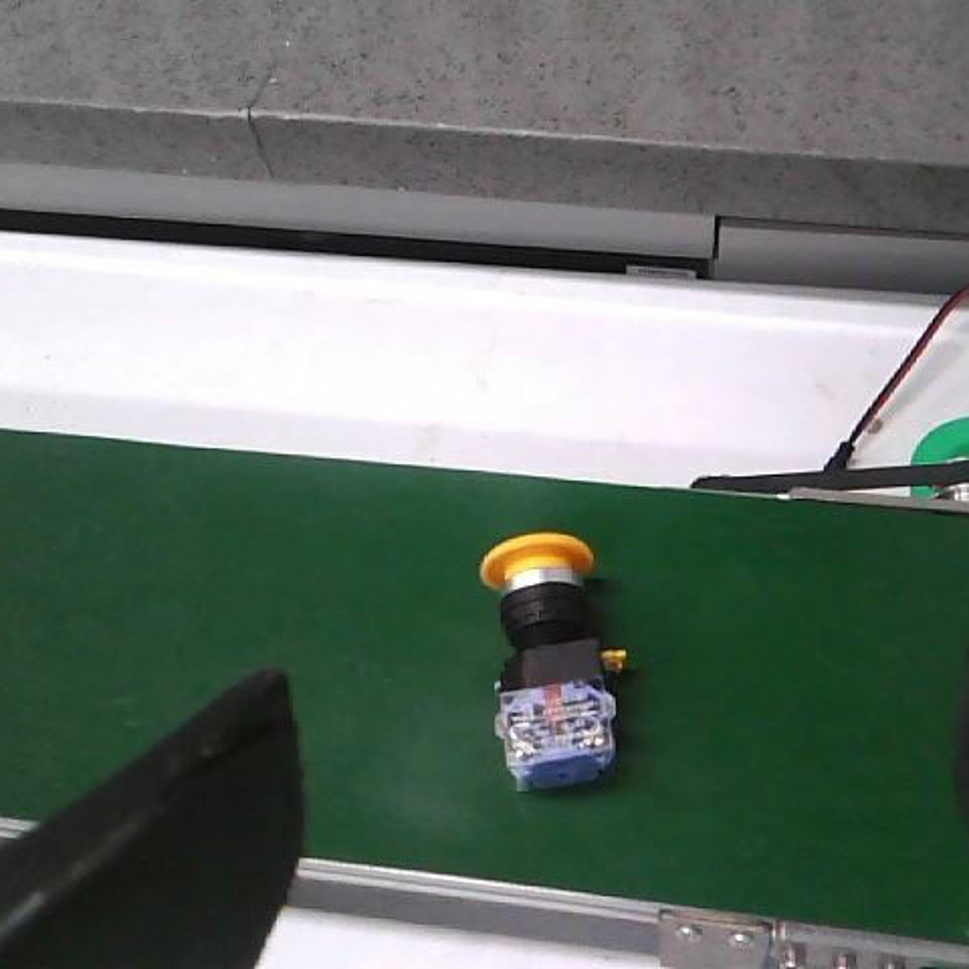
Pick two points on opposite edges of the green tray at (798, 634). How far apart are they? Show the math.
Real size ≈ 14.2 cm
Edges: (472, 875), (506, 477)
Size in pixels = √((506 − 472)² + (875 − 477)²) = 399 px
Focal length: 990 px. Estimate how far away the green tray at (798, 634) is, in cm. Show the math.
Depth = focal length × real size ÷ size in pixels = 990 × 14.2 ÷ 399 = 35.2 cm
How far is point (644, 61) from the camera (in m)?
0.498
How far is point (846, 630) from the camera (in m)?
0.340
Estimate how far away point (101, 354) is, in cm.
51.3
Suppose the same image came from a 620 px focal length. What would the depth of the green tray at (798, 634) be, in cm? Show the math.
Depth = focal length × real size ÷ size in pixels = 620 × 14.2 ÷ 399 = 22.1 cm
